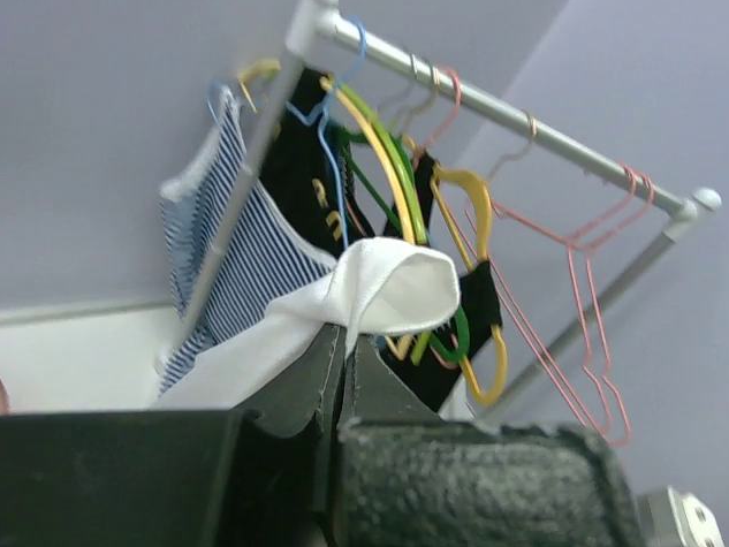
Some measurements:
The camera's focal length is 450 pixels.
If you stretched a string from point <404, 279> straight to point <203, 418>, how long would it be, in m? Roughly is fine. Close to 0.12 m.
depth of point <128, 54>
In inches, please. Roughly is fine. 19 in, roughly.
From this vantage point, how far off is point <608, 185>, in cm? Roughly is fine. The camera is 75 cm from point <608, 185>.
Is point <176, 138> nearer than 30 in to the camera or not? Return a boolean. true
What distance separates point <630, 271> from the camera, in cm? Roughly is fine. It's roughly 57 cm from the lens.
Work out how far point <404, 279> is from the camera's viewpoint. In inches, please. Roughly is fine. Roughly 6 in from the viewpoint.
